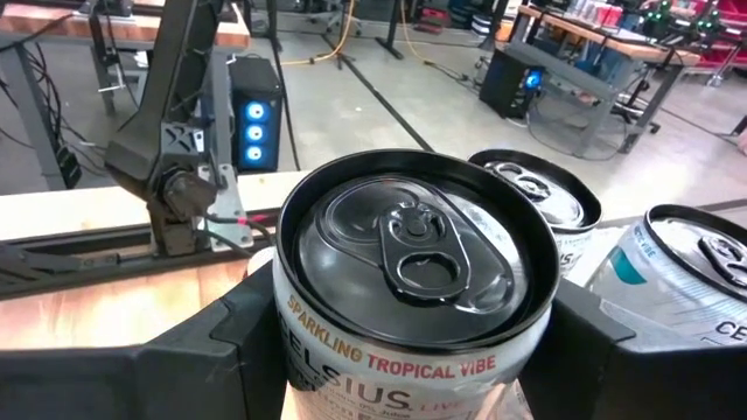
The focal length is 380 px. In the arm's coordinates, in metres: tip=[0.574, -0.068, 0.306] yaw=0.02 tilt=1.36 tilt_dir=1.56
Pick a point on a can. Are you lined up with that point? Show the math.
Can: pixel (416, 274)
Going straight down, the gripper lands at: (407, 270)
Offset right in the picture ≈ -0.006 m (measured in the arm's xy plane; from this camera angle, the point appears right of the landing spot)
Offset up in the picture ≈ -0.029 m
Picture right, in the arm's axes = (cos(yaw), sin(yaw)) = (cos(0.02), sin(0.02)) = (1.000, 0.020)
Picture up, in the arm's axes = (-sin(yaw), cos(yaw)) = (-0.020, 1.000)
Move = offset right × picture right + offset up × picture up = -0.006 × (1.000, 0.020) + (-0.029) × (-0.020, 1.000) = (-0.005, -0.029) m
New position = tip + move = (0.574, -0.068) + (-0.005, -0.029) = (0.569, -0.097) m
Length of the move = √((-0.005)² + (-0.029)²) = 0.029 m
Lined up (within 0.02 m)? 0.029 ≥ 0.02, so no
